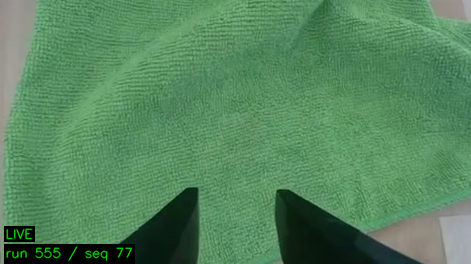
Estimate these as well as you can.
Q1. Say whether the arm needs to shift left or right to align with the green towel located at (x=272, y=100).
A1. Right

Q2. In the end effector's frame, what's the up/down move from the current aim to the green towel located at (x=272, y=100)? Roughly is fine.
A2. 18 mm up

